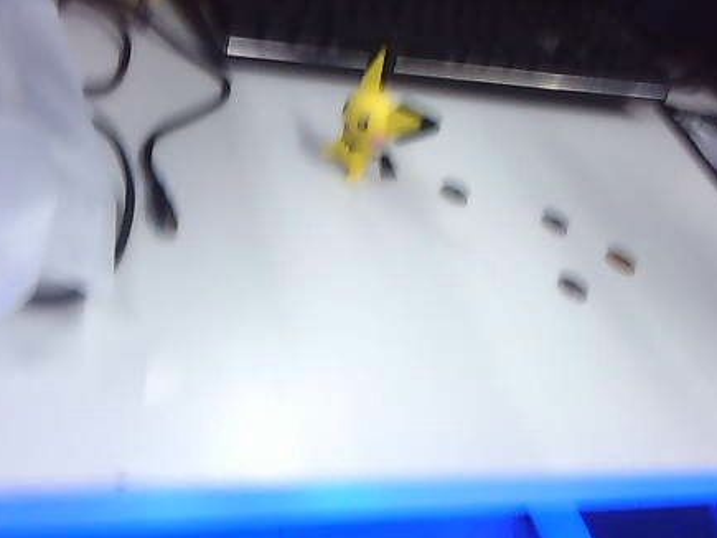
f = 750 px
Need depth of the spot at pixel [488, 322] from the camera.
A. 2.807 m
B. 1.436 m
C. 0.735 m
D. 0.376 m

D

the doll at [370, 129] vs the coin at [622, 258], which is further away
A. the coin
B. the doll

A

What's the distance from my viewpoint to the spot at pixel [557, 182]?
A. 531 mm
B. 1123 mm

A

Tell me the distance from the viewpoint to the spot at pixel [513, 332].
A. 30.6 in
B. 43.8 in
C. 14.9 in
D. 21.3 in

C

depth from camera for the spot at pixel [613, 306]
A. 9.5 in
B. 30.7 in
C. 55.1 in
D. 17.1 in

D

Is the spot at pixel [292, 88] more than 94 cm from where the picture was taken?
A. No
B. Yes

A

